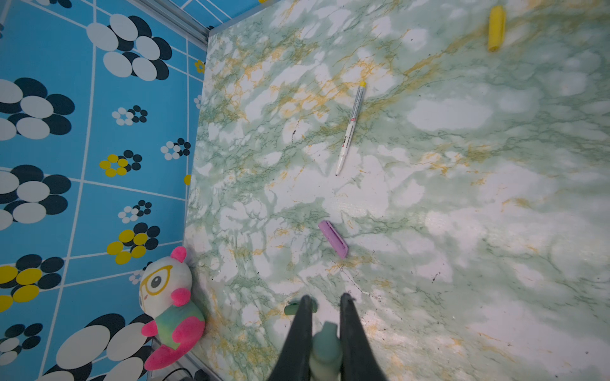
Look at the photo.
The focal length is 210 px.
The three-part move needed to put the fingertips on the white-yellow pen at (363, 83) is 6.1 cm right, 7.2 cm up and 26.5 cm forward.
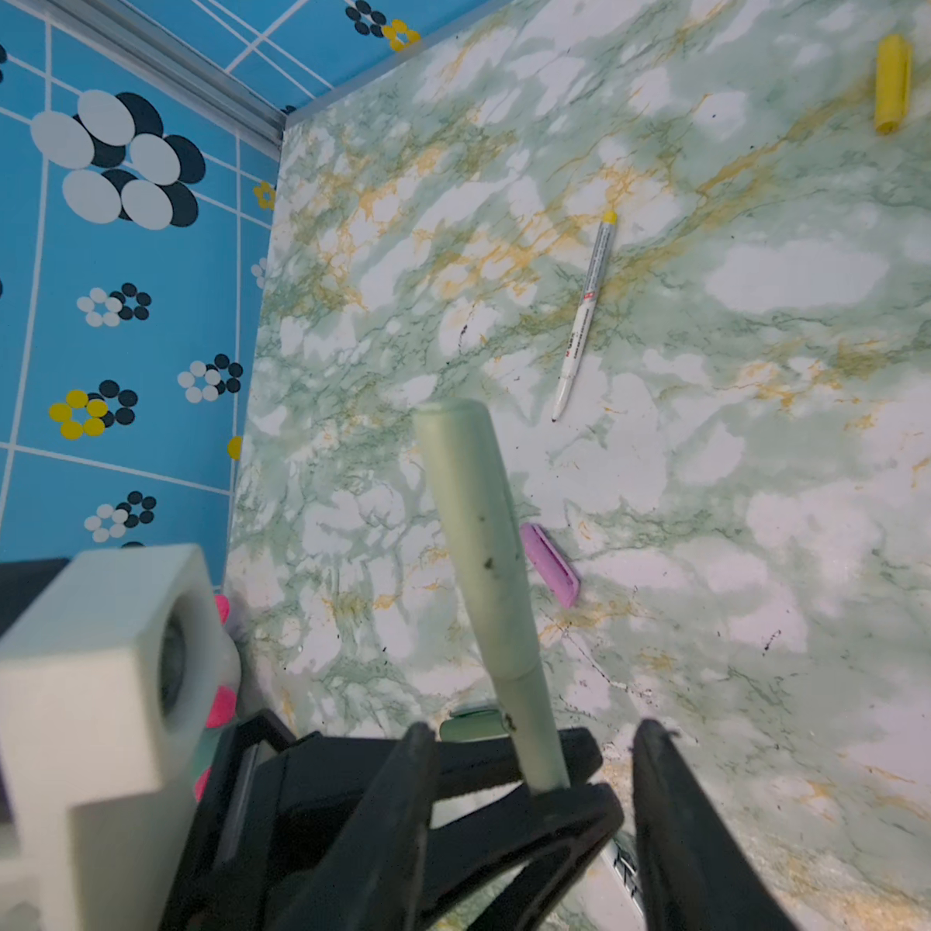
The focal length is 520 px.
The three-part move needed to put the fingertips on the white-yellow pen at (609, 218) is 5.4 cm right, 6.3 cm up and 29.4 cm forward.
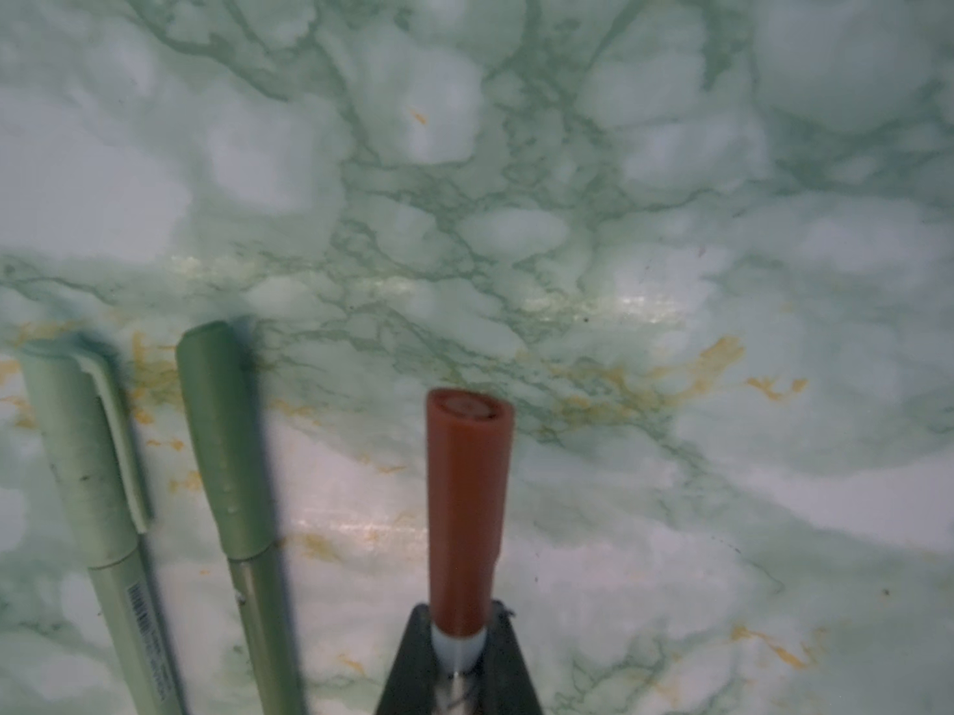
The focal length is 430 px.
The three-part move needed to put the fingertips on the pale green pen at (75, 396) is 9.1 cm left, 3.6 cm up and 3.3 cm forward.
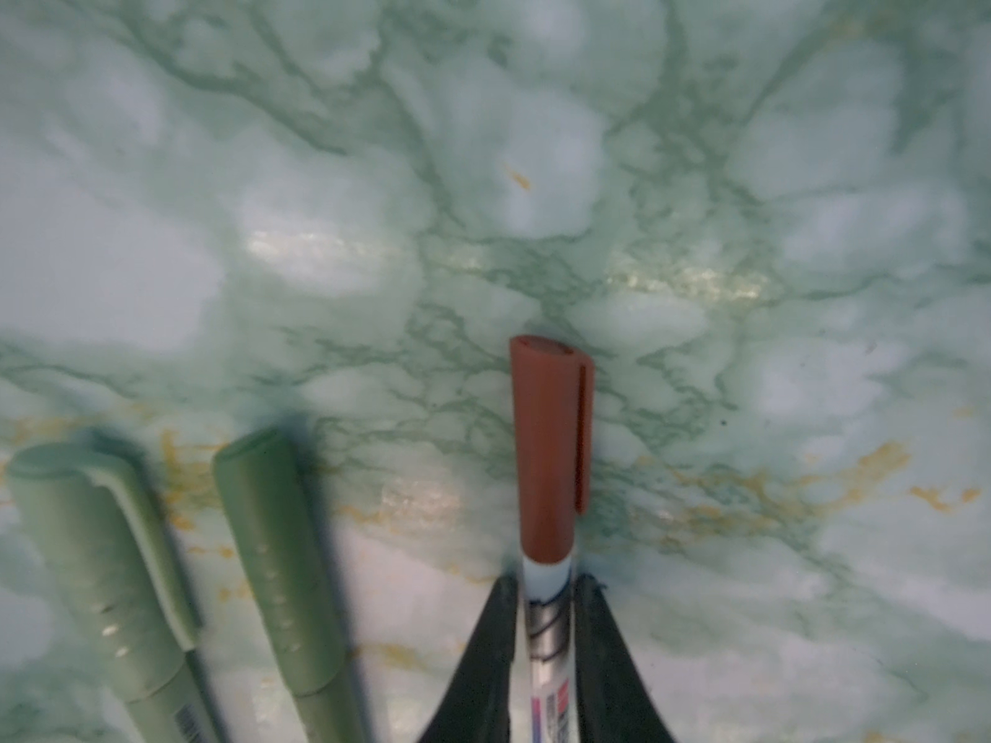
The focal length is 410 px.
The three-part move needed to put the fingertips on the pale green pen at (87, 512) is 8.8 cm left, 2.7 cm up and 0.1 cm back.
